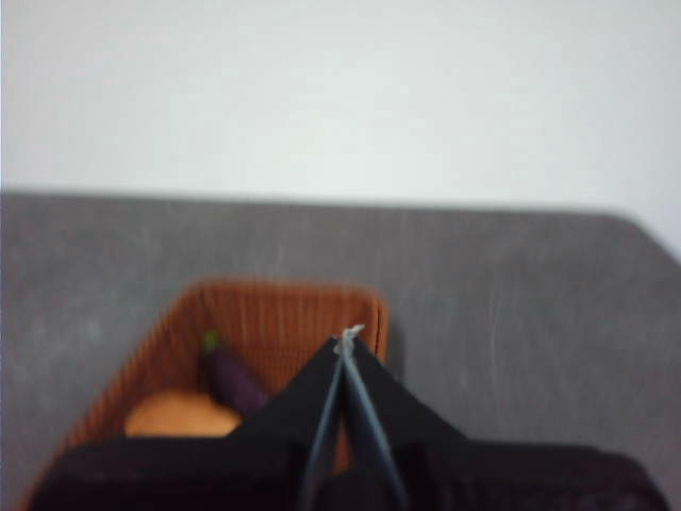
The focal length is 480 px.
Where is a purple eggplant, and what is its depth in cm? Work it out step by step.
Position in the image: (232, 388)
Edges: (208, 390), (241, 364)
Apparent size = √((241 - 208)² + (390 - 364)²) = 42 px
Actual size ≈ 3.1 cm
Depth = focal length × actual size / apparent size = 480 × 3.1 / 42 = 35.4 cm
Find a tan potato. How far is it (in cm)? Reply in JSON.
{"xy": [171, 412], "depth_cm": 31.4}
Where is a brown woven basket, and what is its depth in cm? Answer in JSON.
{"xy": [275, 324], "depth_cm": 46.1}
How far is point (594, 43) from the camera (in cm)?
64.5
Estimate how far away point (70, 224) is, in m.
0.694
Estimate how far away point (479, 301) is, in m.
0.549
